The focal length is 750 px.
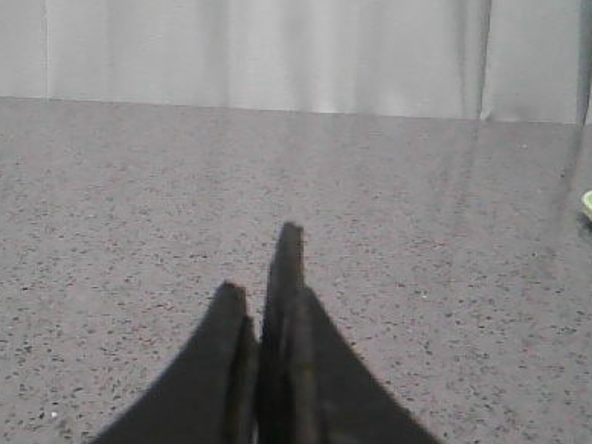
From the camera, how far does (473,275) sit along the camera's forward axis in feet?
1.340

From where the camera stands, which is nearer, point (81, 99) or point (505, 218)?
point (505, 218)

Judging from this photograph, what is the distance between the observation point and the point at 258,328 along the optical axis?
340 mm

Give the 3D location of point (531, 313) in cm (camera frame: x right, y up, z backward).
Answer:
(11.4, -4.4, -37.1)

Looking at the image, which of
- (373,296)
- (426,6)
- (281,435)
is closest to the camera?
(281,435)

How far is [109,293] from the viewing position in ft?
1.196

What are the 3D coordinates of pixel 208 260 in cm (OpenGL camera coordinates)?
(-4.8, -2.1, -40.7)

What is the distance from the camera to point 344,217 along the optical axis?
481 mm

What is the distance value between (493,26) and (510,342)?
47.0cm

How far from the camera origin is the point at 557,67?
0.752 m

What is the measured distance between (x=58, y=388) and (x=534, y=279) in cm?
25.1

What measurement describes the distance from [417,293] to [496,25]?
438 mm

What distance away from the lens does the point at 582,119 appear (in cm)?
77.8

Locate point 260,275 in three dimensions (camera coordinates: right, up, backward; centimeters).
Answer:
(-1.9, -2.8, -39.3)

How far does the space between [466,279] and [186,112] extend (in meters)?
0.401

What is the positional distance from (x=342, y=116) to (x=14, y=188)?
0.356m

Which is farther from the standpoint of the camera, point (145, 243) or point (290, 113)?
point (290, 113)

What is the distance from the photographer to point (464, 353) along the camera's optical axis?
0.334 metres

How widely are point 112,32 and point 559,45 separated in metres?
0.442

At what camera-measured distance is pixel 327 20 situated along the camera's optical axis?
2.392 ft

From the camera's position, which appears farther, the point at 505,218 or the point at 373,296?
the point at 505,218

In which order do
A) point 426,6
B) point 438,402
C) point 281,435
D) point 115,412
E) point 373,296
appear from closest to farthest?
point 281,435 < point 115,412 < point 438,402 < point 373,296 < point 426,6

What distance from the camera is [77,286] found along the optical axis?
36.9 centimetres
